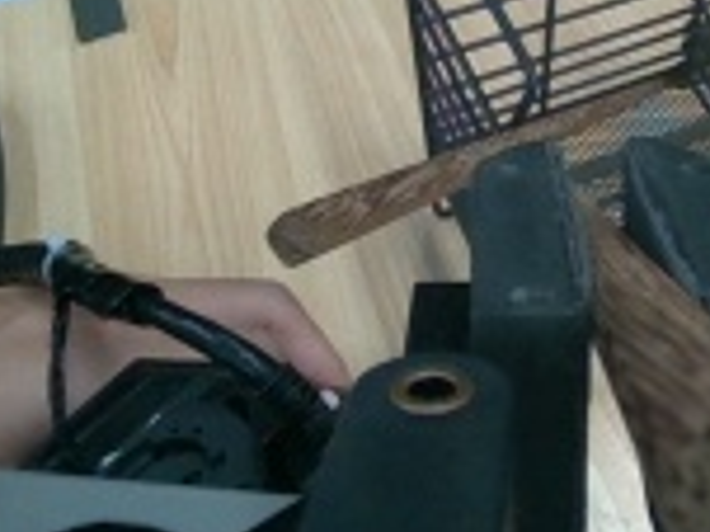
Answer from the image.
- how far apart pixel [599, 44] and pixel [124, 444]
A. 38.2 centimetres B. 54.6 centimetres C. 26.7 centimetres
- C
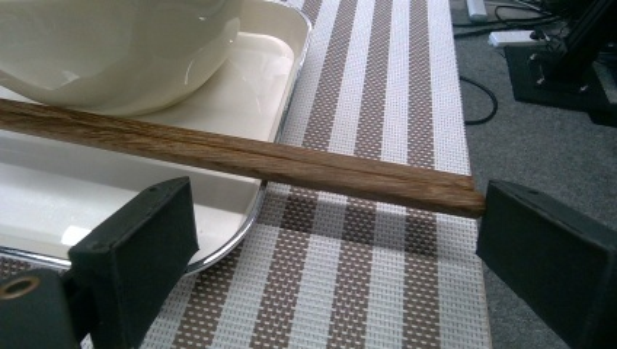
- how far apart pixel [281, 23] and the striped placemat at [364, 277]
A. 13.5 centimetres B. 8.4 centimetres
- A
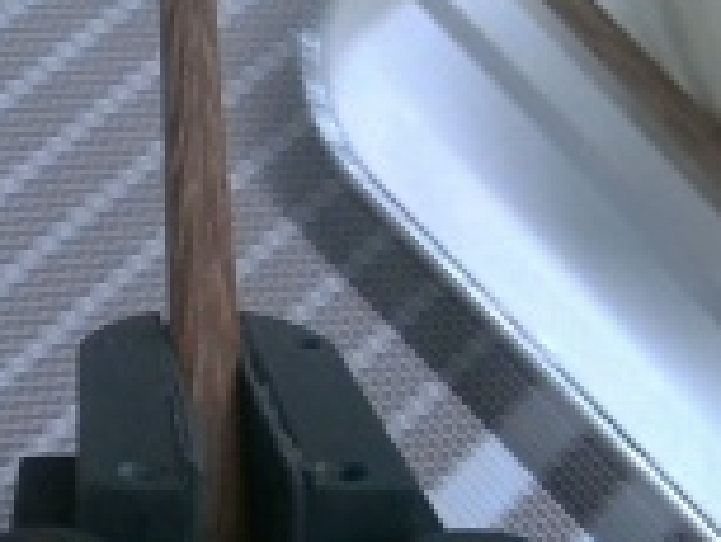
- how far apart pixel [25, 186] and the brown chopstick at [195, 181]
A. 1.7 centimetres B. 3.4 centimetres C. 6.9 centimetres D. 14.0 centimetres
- C
